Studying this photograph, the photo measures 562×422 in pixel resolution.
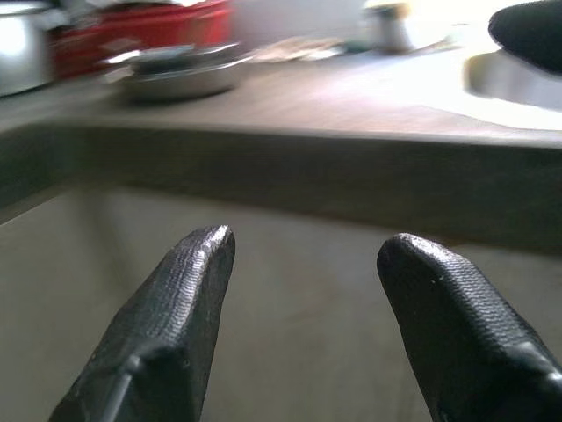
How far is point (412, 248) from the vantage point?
0.086 meters

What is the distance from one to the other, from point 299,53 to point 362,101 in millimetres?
424

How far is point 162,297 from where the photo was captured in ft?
0.210

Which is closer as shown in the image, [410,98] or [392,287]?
[392,287]

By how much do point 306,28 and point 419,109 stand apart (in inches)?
23.85

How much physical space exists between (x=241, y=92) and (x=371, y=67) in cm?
21.6

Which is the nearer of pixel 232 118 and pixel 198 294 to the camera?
pixel 198 294

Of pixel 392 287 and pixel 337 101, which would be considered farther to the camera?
pixel 337 101

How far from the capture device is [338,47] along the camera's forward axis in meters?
0.734

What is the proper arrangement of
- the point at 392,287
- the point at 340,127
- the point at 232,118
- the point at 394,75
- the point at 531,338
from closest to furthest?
the point at 531,338, the point at 392,287, the point at 340,127, the point at 232,118, the point at 394,75

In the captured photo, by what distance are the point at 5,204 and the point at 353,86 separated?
1.355 feet

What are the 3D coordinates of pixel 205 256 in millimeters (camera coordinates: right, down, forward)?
(-17, 10, 76)

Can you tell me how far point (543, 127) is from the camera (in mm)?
268

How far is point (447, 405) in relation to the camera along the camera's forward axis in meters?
0.067

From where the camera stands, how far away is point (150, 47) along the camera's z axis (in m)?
0.765

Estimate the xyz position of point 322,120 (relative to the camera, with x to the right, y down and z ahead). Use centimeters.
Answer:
(3.7, -8.6, 33.5)

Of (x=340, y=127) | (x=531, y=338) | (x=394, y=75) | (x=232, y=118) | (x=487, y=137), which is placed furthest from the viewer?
(x=394, y=75)

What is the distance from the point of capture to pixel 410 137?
29.4cm

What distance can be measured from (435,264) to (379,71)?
0.484 metres

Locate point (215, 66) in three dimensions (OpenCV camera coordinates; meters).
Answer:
(-0.082, -0.174, 0.427)

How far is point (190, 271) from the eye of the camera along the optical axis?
0.231 ft

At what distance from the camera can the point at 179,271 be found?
0.230 ft

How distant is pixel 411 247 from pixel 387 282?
0.054ft
